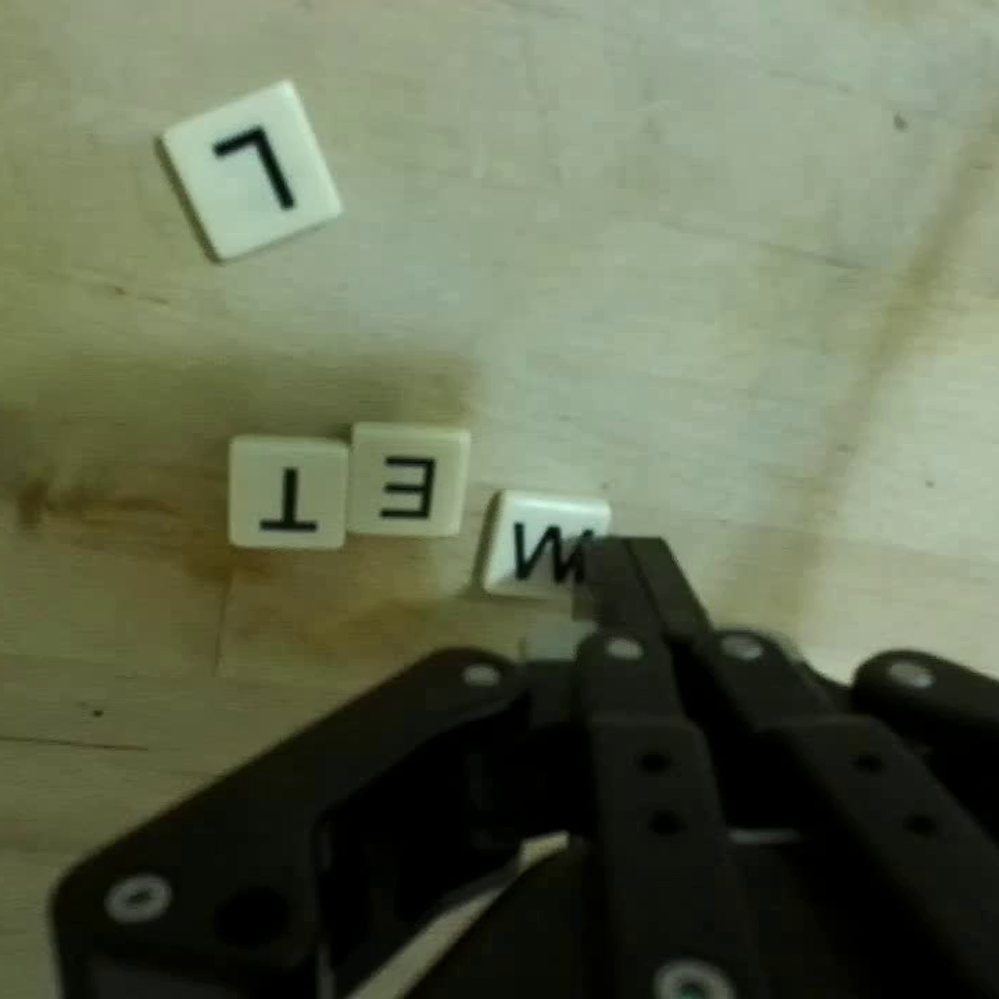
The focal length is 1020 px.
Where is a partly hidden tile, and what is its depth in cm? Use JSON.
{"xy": [287, 469], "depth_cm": 15.9}
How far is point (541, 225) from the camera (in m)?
0.15
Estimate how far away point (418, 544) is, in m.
0.17
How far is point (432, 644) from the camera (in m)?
0.18
